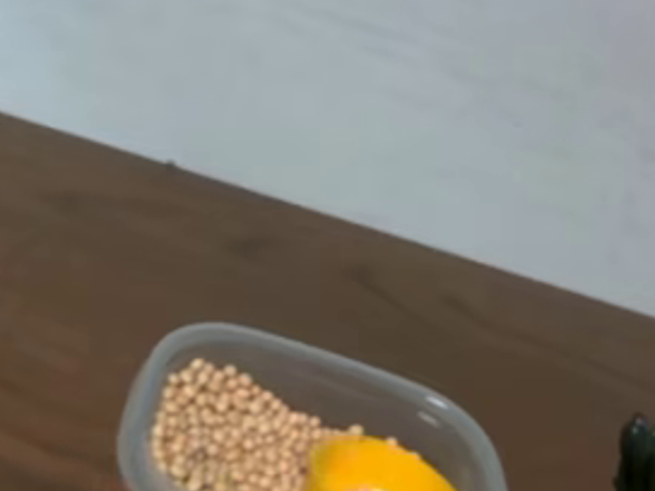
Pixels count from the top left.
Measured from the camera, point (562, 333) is 24.7 in away.
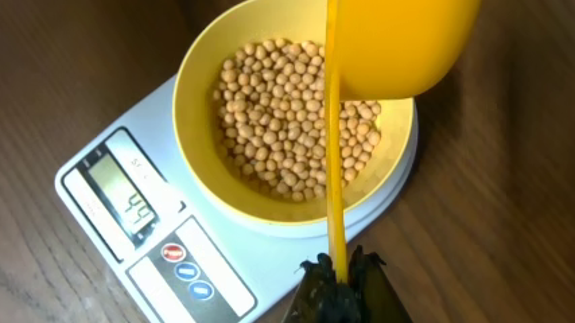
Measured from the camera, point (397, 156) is 8.1 in away.
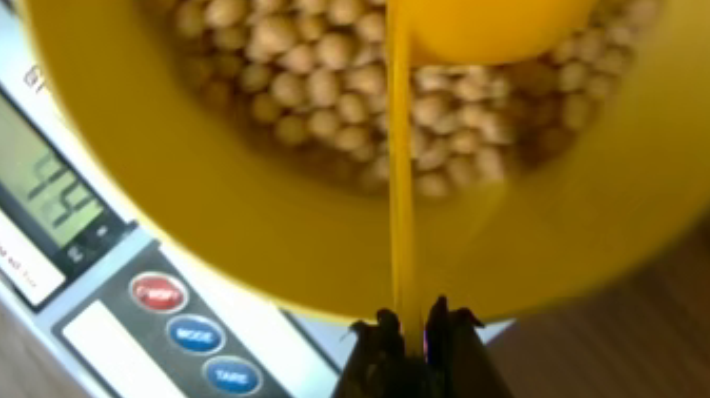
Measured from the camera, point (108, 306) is 7.2 in away.
